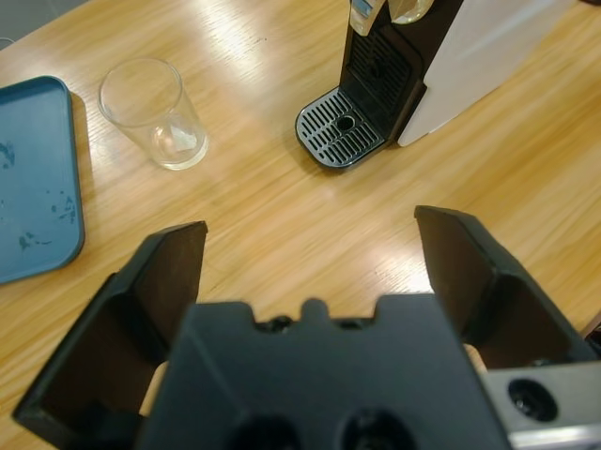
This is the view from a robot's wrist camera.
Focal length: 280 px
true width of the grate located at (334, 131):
3 inches.
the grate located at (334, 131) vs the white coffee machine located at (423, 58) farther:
The grate.
